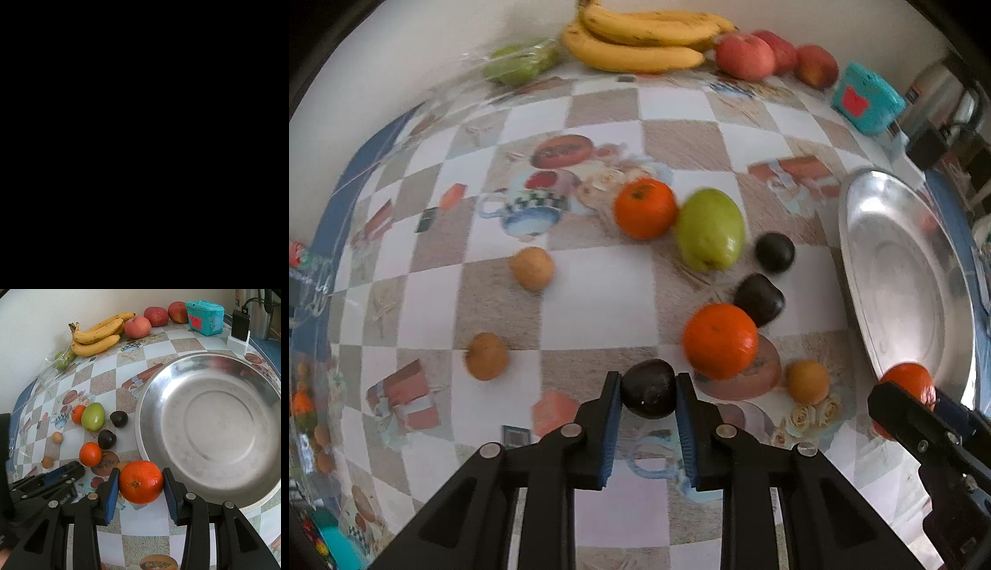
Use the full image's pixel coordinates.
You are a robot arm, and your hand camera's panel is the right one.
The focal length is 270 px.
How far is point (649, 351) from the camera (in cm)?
14.4
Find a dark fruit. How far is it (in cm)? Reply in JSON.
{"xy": [649, 388], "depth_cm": 11.2}
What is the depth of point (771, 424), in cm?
13.2
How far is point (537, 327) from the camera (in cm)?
14.7
